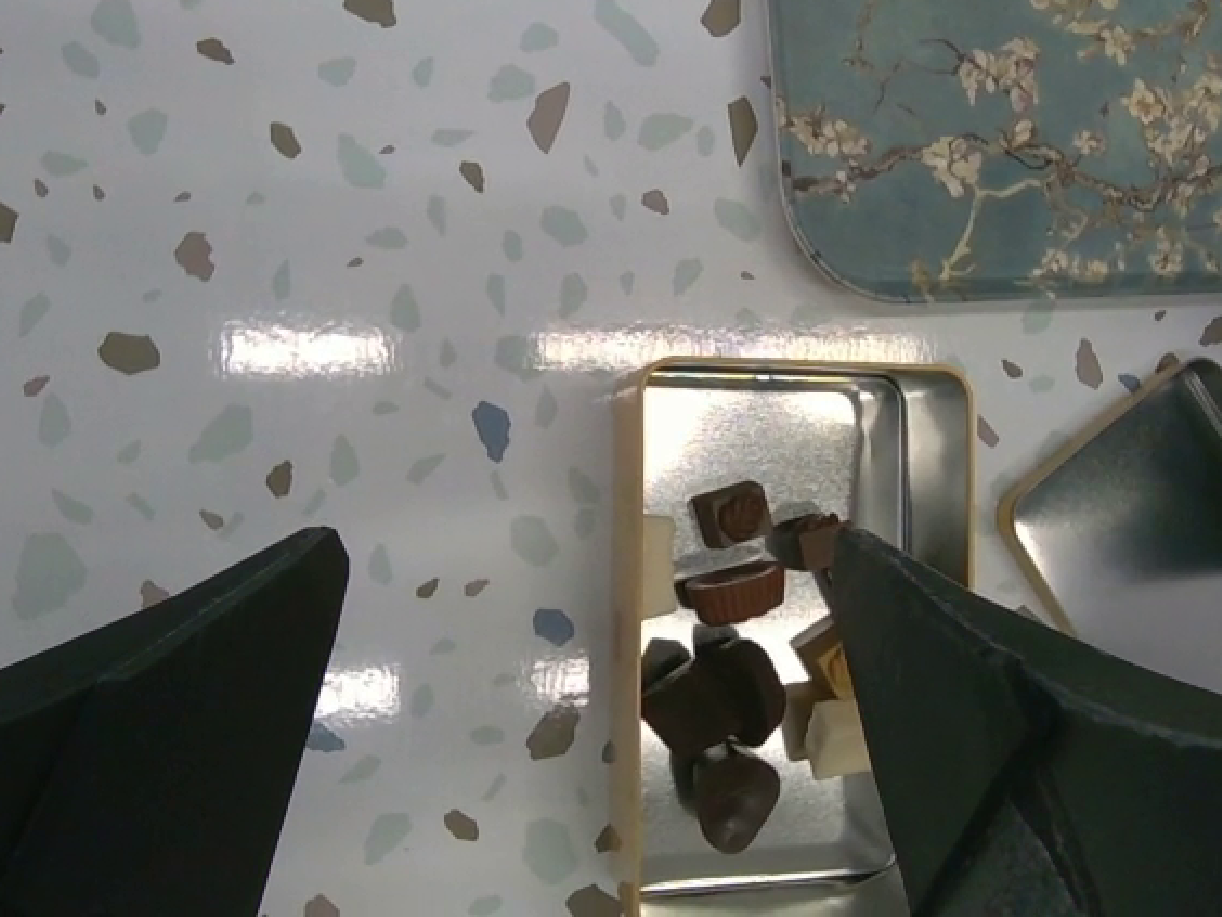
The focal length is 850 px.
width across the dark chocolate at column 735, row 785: 3cm
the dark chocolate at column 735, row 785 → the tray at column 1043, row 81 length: 30cm
